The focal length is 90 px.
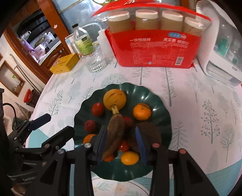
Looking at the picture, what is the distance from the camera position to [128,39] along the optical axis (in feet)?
0.64

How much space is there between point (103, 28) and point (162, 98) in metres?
0.34

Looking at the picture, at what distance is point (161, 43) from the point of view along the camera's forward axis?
0.623ft

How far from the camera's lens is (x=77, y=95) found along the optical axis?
11.91 inches

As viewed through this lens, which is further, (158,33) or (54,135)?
(158,33)

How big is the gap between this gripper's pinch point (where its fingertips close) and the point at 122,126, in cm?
3.4

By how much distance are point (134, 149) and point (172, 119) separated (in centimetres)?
12.1

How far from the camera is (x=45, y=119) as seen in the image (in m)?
0.14

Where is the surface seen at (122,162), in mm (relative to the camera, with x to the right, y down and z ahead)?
(2, 119, 162)

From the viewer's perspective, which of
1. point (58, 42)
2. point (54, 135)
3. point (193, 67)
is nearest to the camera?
point (54, 135)

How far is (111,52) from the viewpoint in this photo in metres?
0.35

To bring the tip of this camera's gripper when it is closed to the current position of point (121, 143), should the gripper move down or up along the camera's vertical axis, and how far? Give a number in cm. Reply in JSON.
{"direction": "down", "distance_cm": 4.4}

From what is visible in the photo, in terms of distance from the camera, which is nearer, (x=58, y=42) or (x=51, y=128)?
(x=51, y=128)

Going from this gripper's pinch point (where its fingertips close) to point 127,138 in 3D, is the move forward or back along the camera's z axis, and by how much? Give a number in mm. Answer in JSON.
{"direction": "forward", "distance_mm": 42}

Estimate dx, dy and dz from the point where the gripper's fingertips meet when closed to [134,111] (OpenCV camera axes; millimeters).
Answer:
(28, -19, 70)

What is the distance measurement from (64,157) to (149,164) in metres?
0.07

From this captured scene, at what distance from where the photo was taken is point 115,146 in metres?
0.15

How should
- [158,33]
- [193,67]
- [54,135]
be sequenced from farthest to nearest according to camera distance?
[193,67] → [158,33] → [54,135]

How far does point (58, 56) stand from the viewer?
1.04 metres

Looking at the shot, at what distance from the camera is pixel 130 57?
10.18 inches

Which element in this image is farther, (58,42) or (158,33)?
(58,42)

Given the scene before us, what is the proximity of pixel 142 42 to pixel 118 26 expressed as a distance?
7.6 centimetres

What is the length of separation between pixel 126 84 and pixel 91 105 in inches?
4.43

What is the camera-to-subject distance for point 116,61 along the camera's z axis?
13.51 inches

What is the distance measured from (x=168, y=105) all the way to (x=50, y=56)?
4.945 feet

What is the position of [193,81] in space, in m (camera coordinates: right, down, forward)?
(0.237, -0.075, 0.230)

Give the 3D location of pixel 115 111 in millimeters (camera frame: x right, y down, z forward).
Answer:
(-12, 15, 185)
